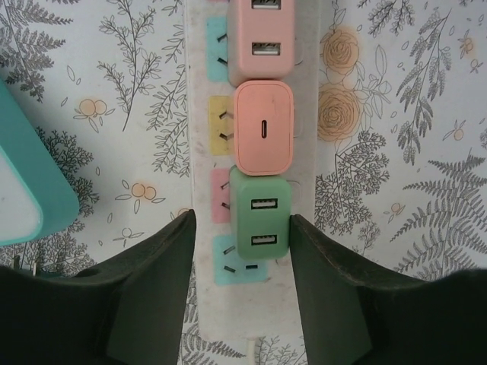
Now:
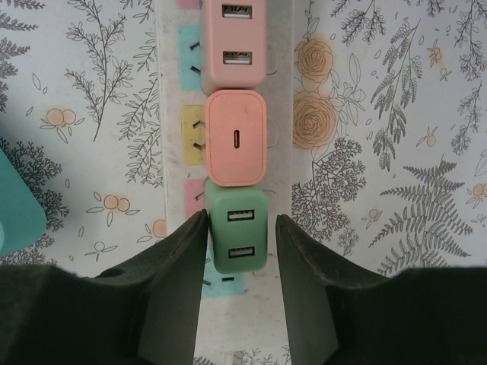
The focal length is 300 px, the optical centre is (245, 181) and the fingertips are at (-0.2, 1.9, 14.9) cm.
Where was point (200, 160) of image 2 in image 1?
[226, 150]
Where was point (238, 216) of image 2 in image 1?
[262, 205]
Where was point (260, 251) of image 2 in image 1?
[282, 239]
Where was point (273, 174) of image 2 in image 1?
[298, 164]
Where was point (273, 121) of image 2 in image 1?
[298, 112]
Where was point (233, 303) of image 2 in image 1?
[257, 290]
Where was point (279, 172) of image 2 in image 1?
[303, 162]
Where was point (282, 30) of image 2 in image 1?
[309, 21]
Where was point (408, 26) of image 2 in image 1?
[438, 16]
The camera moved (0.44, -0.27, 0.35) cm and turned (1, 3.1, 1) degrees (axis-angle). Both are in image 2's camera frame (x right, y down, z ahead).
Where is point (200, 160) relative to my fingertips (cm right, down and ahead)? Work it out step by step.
Same point in image 1: (226, 150)
Lens distortion: small
With the camera's turn undone = (226, 150) rotated by (-1, -3.1, -1) degrees = (209, 156)
Parallax in x = 209 - 200 = 9 px, too small to triangulate
Depth ≈ 17.3 cm
Right of the camera = (x - centre x) × depth / focal length = (200 - 245) × 17.3 / 300 = -2.6 cm
Down from the camera = (y - centre y) × depth / focal length = (160 - 181) × 17.3 / 300 = -1.2 cm
From the fingertips = (right, down, depth) - fingertips = (-2.6, -1.2, 17.3) - (-0.2, 1.9, 14.9) = (-2.4, -3.1, 2.4) cm
Between the fingers? no
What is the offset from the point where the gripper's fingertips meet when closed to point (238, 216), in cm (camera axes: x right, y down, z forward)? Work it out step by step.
Same point in image 1: (262, 205)
Lens distortion: small
With the camera's turn undone = (262, 205) rotated by (-1, -3.1, -1) degrees = (246, 210)
Parallax in x = 246 - 238 = 8 px, too small to triangulate
Depth ≈ 13.6 cm
Right of the camera = (x - centre x) × depth / focal length = (238 - 245) × 13.6 / 300 = -0.3 cm
Down from the camera = (y - centre y) × depth / focal length = (216 - 181) × 13.6 / 300 = 1.6 cm
From the fingertips = (right, down, depth) - fingertips = (-0.3, 1.6, 13.6) - (-0.2, 1.9, 14.9) = (-0.1, -0.3, -1.3) cm
Between the fingers? maybe
